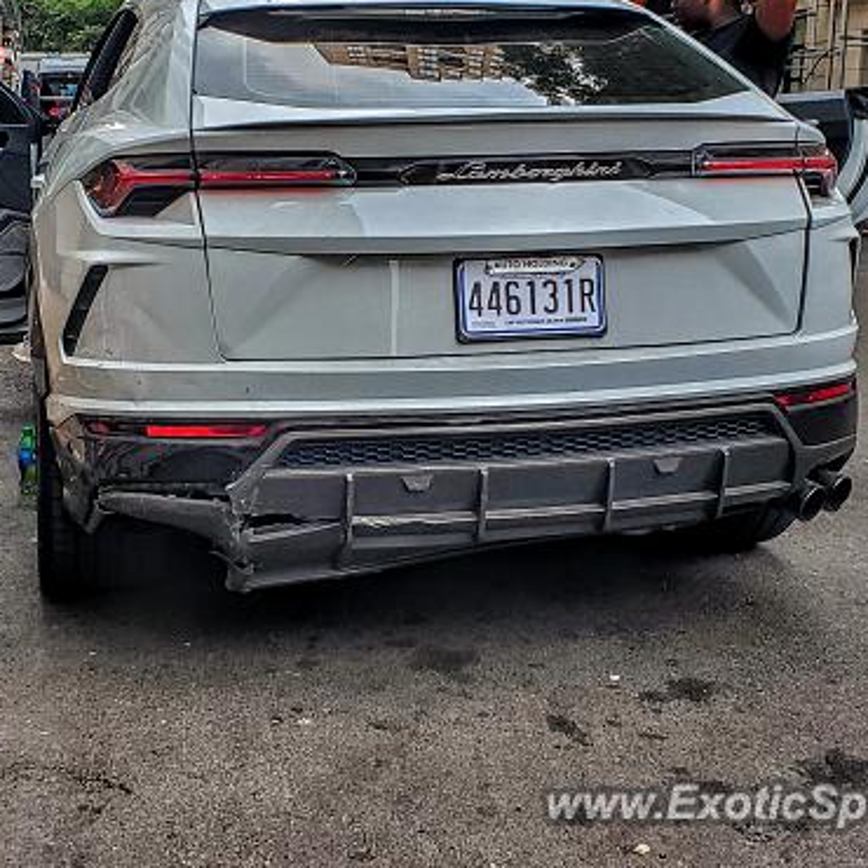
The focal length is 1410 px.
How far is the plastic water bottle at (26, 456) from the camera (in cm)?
542.2
